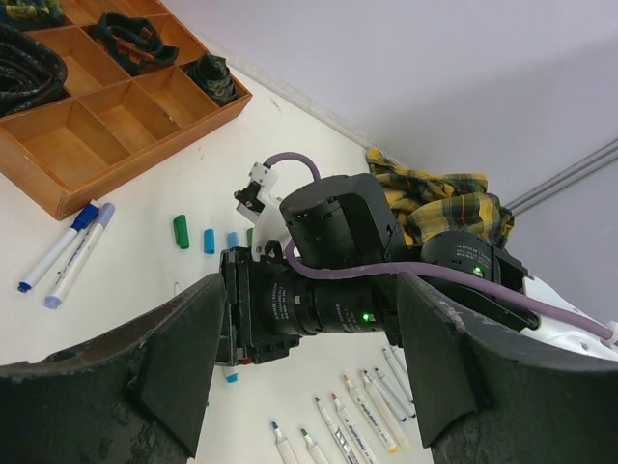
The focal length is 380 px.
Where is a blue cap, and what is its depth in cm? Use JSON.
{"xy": [89, 213], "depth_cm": 37.2}
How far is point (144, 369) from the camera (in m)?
0.08
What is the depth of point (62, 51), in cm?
44.4
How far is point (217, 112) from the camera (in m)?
0.52
